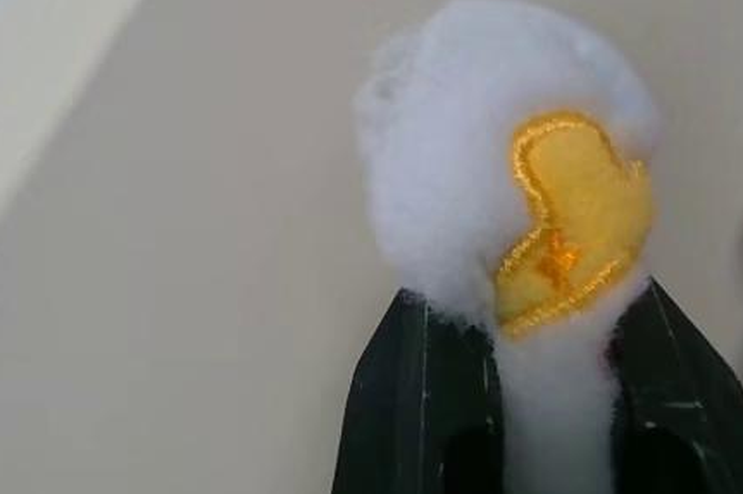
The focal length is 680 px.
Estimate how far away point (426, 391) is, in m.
0.064
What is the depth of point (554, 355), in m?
0.071
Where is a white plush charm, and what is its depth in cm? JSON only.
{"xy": [511, 126], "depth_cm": 7.4}
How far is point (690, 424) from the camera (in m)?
0.064
